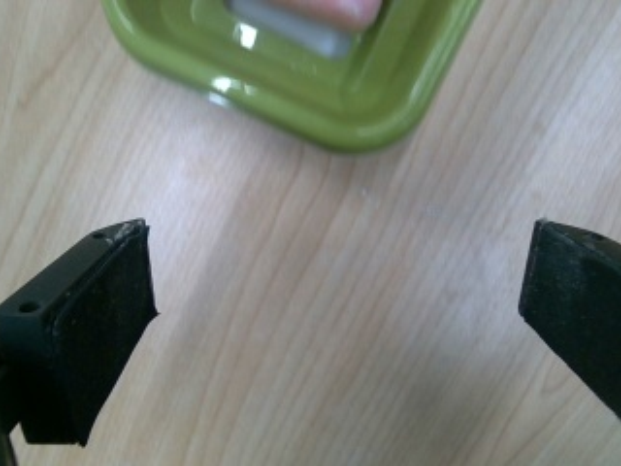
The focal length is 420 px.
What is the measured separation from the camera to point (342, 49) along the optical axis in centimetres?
13.2

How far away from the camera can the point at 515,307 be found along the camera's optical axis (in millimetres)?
162

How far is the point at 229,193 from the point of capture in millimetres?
150

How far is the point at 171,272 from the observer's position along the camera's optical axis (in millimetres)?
157

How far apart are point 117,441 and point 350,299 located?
0.385ft

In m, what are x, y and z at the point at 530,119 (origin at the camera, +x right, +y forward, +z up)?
(0.075, 0.146, 0.039)

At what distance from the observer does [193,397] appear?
170 mm

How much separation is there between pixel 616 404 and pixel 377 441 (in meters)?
0.12

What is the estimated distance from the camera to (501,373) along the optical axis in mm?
168

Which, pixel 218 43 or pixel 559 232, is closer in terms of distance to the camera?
pixel 559 232

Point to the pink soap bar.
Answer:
[323, 8]

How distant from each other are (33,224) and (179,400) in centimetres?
8.9

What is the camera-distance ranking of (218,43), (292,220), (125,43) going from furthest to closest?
(292,220) > (218,43) > (125,43)

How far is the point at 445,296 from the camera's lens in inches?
6.31

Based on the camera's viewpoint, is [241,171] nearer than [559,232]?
No

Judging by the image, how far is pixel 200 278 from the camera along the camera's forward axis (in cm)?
15.8

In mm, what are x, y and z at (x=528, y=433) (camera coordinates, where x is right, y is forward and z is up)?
(89, 174, -82)

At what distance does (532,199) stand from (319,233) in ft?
0.25

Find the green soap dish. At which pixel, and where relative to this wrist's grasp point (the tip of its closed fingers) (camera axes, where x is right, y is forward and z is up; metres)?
(309,66), offset (-0.006, 0.021, 0.055)
